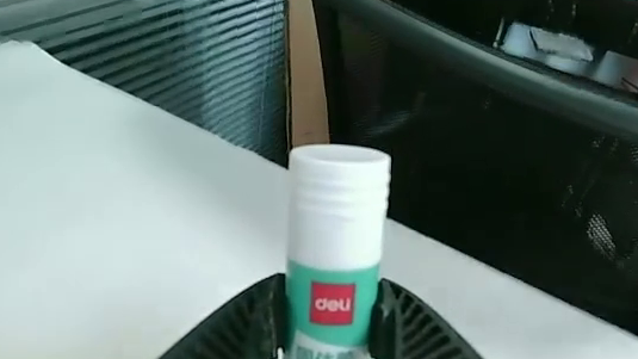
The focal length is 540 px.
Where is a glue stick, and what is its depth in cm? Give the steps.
Pixel: (339, 181)
Edge pixels: (289, 318), (369, 321)
Apparent span = √((369 − 289)² + (321 − 318)²) = 80 px
Real span ≈ 1.9 cm
Distance = focal length × real span ÷ apparent span = 540 × 1.9 ÷ 80 = 12.8 cm
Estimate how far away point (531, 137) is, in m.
0.47
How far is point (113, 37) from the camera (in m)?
0.98
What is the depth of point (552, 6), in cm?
133.0
